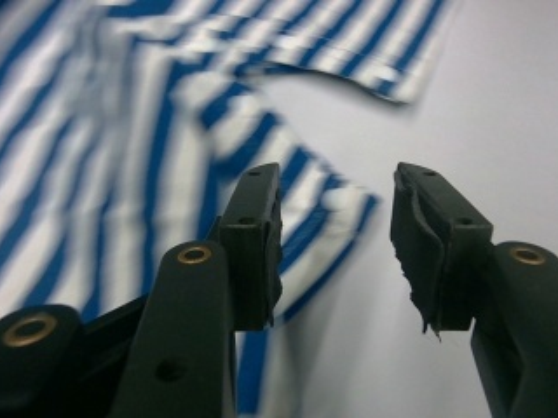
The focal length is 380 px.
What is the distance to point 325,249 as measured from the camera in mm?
140

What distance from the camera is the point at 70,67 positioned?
166 mm

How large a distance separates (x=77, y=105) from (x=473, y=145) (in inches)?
6.58

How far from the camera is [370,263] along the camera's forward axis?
0.139 meters

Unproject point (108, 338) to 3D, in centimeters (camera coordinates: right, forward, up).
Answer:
(-2.9, 6.8, -2.3)

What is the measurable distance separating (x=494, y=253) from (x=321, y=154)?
93 mm

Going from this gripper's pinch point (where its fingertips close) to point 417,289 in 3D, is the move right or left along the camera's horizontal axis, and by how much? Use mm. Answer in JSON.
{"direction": "right", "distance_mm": 18}

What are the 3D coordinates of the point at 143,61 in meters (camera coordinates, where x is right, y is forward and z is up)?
(-0.058, 0.168, 0.064)

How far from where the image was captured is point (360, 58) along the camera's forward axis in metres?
0.172

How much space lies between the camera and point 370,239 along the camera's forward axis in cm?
14.2

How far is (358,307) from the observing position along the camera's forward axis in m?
0.133

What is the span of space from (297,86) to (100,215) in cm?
9.5

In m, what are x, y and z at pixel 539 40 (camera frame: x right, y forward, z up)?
(0.136, 0.186, 0.088)

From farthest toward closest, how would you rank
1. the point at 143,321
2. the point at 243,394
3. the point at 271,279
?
the point at 243,394 > the point at 271,279 > the point at 143,321

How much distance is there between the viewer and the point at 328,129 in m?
0.159

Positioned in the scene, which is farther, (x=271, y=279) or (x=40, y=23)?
(x=40, y=23)

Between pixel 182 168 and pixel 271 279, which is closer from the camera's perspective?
pixel 271 279

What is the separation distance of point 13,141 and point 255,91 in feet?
0.313

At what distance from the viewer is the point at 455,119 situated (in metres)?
0.165

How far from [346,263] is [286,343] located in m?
0.035

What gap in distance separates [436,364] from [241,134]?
0.114 m

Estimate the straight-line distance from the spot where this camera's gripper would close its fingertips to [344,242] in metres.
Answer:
0.039

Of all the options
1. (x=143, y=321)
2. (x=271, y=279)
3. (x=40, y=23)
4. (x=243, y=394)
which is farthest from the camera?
(x=40, y=23)

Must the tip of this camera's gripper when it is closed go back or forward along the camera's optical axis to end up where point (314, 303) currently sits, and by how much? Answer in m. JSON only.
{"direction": "forward", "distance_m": 0.026}

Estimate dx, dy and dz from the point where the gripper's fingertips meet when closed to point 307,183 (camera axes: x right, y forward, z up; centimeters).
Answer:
(-0.2, 4.2, 0.5)

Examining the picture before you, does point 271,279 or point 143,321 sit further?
point 271,279

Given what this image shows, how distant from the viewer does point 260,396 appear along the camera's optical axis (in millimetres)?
121
